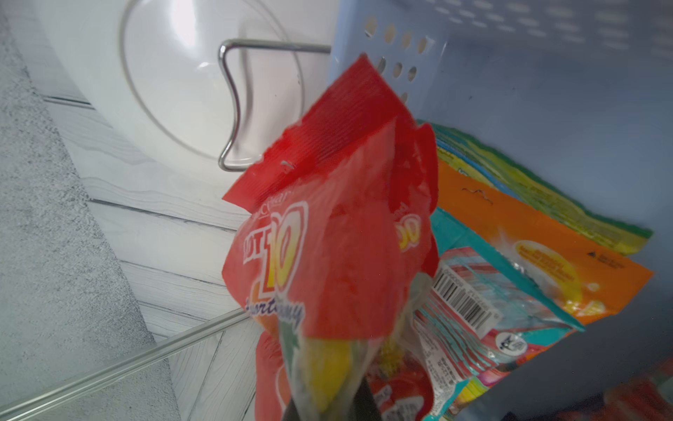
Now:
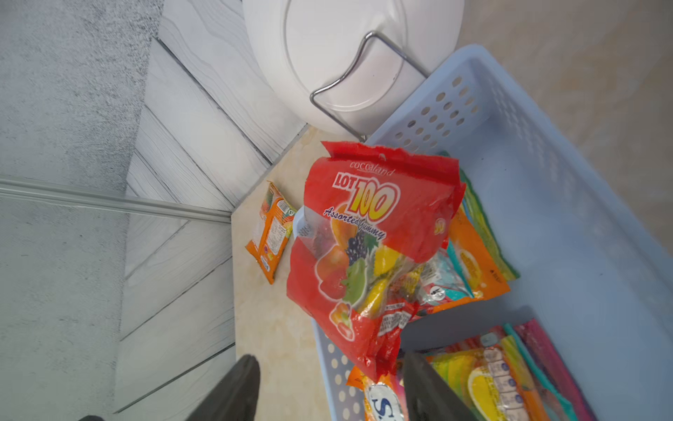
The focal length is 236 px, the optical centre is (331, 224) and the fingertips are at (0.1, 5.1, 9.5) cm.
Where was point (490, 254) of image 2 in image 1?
[571, 224]
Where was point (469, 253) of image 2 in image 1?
[532, 243]
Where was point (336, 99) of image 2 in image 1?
[255, 148]
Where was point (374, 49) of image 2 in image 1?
[255, 64]
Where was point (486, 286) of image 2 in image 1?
[600, 287]
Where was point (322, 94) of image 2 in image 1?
[236, 152]
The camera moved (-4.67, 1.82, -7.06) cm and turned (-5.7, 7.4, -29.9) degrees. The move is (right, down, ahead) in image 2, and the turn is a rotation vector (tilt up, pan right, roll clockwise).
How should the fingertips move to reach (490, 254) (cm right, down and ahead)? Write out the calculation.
Same point in image 1: (571, 224)
Lens distortion: small
Corrected for the turn = (571, 224) rotated by (5.7, -7.4, 29.9) degrees = (492, 301)
Shift in y = 301 - 254 = 47 px
Pixels from centre = 301 - 224 = 77 px
Depth = (focal length × move down - pixels from centre × move ahead) / shift = (236 × 1.82 - 77 × (-7.06)) / 47 = (429.52 - (-543.62)) / 47 = 973.14 / 47 = 20.7 cm
Right of the camera = (x - centre x) × depth / focal length = (490 - 331) × 20.7 / 236 = 13.9 cm
Down from the camera = (y - centre y) × depth / focal length = (254 - 224) × 20.7 / 236 = 2.6 cm
From the fingertips = (right, down, depth) - fingertips = (13.9, 2.6, 20.7) - (0.1, 5.1, 9.5) = (13.8, -2.5, 11.2) cm
Between the fingers? no
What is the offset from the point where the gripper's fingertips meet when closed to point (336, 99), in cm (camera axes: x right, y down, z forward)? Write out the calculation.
Same point in image 1: (255, 148)
Lens distortion: small
Corrected for the turn = (255, 148) rotated by (5.7, -7.4, 29.9) degrees = (277, 80)
Shift in x = 277 - 336 = -59 px
Pixels from centre = 277 - 331 = -54 px
Depth = (focal length × move right - pixels from centre × move ahead) / shift = (236 × (-4.67) - (-54) × (-7.06)) / (-59) = (-1102.12 - 381.24) / (-59) = -1483.36 / (-59) = 25.1 cm
Right of the camera ≈ 0.5 cm
Down from the camera ≈ -12.4 cm
From the fingertips = (right, down, depth) - fingertips = (0.5, -12.4, 25.1) - (0.1, 5.1, 9.5) = (0.4, -17.5, 15.6) cm
Between the fingers? no
